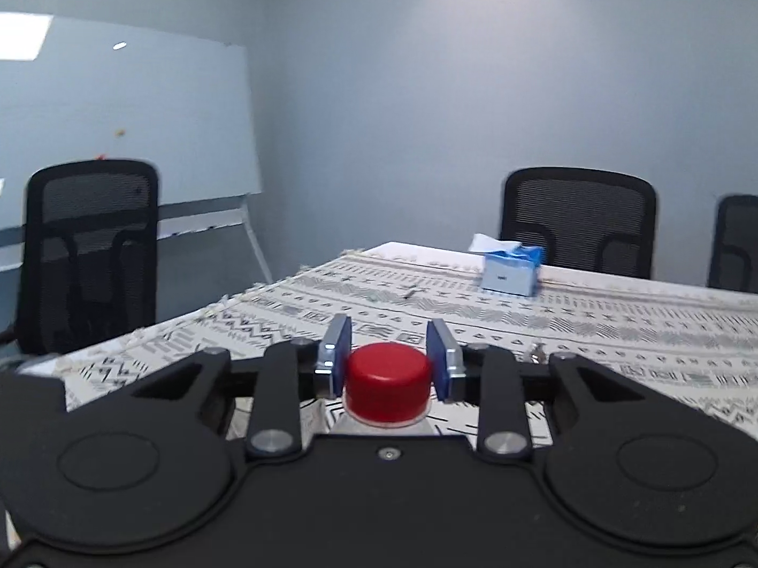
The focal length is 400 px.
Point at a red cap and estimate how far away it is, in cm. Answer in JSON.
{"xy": [387, 381], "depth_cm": 10.3}
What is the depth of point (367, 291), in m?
0.76
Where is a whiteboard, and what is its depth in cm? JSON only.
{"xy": [167, 100], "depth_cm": 166.8}
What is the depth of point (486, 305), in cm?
69.8
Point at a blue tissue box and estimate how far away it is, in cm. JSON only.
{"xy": [509, 272], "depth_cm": 75.2}
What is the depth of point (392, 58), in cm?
191.4
